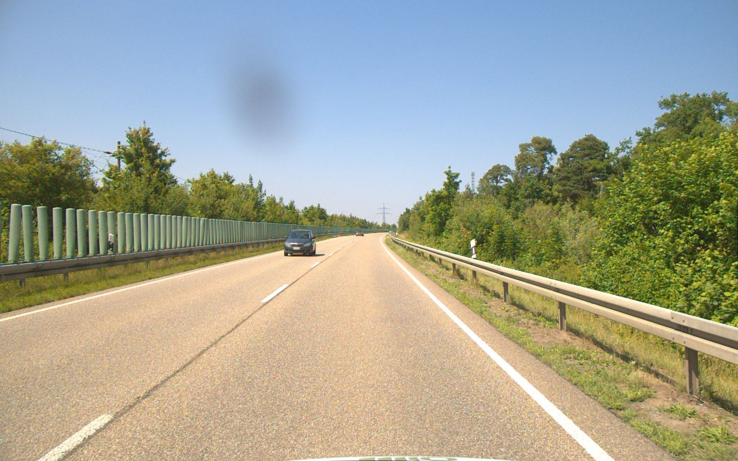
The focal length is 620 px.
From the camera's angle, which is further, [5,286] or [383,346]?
[5,286]

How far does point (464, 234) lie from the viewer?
1495 inches

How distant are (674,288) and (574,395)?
6.76 metres

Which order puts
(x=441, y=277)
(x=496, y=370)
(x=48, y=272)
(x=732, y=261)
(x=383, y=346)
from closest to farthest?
1. (x=496, y=370)
2. (x=383, y=346)
3. (x=732, y=261)
4. (x=48, y=272)
5. (x=441, y=277)

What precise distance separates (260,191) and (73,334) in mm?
52070

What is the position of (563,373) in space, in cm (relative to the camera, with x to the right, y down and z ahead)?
(209, 154, 686)

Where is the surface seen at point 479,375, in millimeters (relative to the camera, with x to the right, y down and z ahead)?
(1126, 1520, 6676)

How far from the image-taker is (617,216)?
51.9 ft

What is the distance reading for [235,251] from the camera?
3570cm

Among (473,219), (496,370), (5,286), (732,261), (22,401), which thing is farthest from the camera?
(473,219)

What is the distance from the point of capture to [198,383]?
6.19m

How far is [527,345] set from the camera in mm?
8677

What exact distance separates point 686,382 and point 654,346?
385cm

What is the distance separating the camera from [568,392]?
6095mm

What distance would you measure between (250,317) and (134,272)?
1002 centimetres

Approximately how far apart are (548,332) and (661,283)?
12.3 feet

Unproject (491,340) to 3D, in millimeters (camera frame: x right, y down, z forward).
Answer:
(1634, 1531, 8729)

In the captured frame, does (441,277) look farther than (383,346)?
Yes

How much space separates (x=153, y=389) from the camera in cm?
595

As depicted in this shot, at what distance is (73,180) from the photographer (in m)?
24.4

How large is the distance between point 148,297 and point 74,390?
804 cm

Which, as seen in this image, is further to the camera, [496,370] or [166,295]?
[166,295]

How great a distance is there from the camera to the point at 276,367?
22.7 ft
